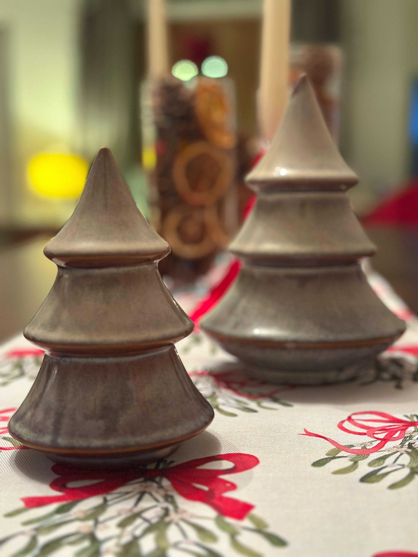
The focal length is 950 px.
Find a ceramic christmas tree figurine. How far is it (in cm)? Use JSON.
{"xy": [109, 340], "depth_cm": 43.4}
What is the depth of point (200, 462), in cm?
44.8
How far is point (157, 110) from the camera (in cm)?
89.4
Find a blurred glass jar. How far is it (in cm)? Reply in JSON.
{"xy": [191, 170], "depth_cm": 89.4}
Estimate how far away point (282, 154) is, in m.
0.575
